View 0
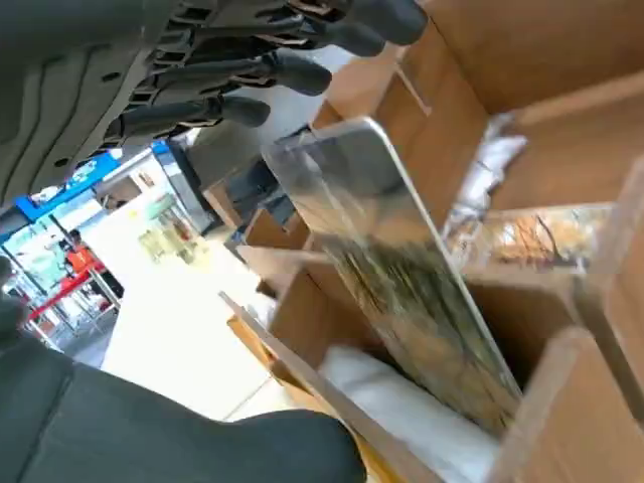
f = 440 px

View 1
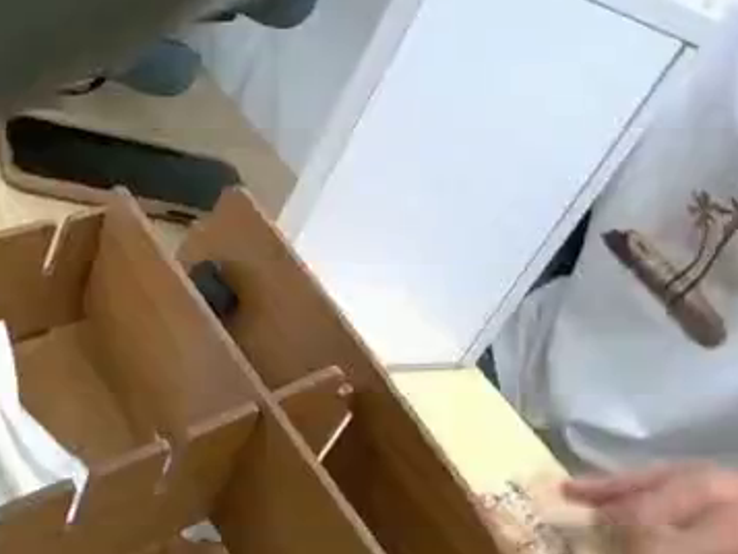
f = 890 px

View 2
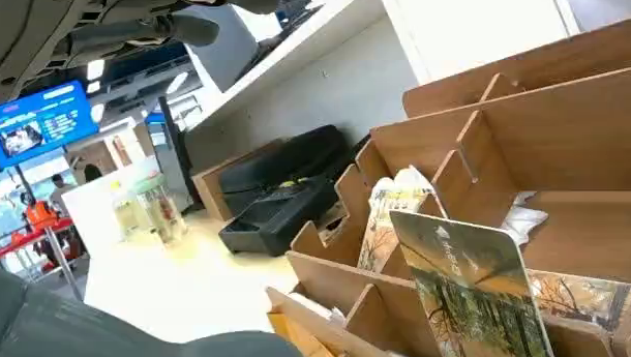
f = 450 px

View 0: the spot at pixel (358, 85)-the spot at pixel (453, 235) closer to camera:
The spot at pixel (453, 235)
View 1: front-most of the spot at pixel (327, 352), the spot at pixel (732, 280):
The spot at pixel (327, 352)
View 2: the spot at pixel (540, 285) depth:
18.3 cm
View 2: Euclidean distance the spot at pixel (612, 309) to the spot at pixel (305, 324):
13.8 cm
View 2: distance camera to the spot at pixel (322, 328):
21.9 cm
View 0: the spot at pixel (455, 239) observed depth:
14.4 cm
